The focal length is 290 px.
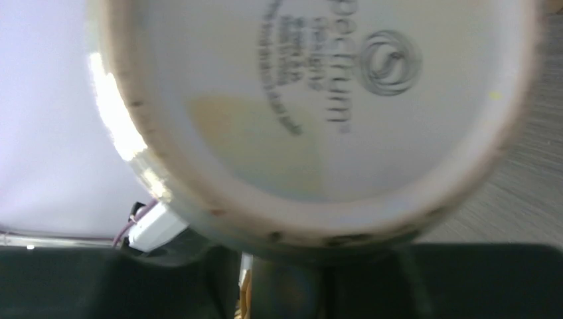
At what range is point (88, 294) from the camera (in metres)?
0.030

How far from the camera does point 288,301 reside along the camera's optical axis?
7.2 cm

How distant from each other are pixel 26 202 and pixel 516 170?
3.228 feet

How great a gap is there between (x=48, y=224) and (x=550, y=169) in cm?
99.7

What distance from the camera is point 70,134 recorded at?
67.0 cm

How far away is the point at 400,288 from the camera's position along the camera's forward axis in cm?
3.1

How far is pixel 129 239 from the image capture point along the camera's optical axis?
41.5 cm

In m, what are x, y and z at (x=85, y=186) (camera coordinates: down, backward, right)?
(0.059, -0.720, -0.487)

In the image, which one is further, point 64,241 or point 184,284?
point 64,241

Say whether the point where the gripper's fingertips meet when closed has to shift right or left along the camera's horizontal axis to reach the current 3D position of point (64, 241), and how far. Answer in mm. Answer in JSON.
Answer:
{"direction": "left", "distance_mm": 561}

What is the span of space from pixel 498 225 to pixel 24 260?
16.79 inches

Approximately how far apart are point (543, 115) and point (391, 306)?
40.0 centimetres

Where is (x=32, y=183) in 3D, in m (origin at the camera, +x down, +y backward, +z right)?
(0.049, -0.694, -0.601)

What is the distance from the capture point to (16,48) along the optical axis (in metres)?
0.593

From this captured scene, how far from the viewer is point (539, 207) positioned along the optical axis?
0.300 m

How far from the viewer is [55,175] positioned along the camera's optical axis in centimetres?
69.7

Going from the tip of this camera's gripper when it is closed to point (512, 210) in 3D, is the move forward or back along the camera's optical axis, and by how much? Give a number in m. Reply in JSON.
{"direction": "forward", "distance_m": 0.176}

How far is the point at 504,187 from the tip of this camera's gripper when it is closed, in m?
0.331

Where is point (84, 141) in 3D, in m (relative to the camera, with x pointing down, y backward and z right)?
(-0.051, -0.682, -0.463)

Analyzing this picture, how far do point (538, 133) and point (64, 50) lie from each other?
827 mm

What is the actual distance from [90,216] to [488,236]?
85.5 cm

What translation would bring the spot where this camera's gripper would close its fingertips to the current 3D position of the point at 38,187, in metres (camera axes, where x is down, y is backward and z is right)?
(0.041, -0.550, -0.588)

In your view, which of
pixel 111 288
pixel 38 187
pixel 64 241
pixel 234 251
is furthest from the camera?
pixel 64 241

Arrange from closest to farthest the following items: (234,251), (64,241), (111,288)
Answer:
(111,288) → (234,251) → (64,241)

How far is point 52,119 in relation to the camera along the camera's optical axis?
65.2 cm

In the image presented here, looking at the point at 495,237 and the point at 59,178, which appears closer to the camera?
the point at 495,237
